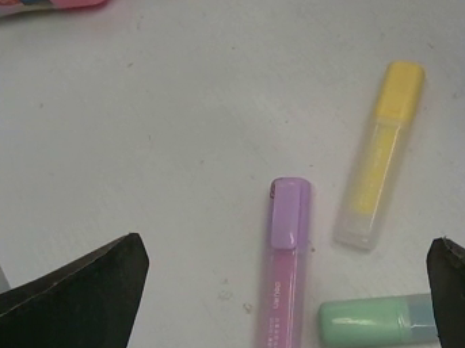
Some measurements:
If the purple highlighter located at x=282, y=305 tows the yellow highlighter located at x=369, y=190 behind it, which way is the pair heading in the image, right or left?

Left

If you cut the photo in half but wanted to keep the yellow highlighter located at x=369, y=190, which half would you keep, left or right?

Right

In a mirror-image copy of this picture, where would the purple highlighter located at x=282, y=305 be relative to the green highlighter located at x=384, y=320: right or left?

Right

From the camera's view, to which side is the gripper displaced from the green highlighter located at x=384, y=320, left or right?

Left

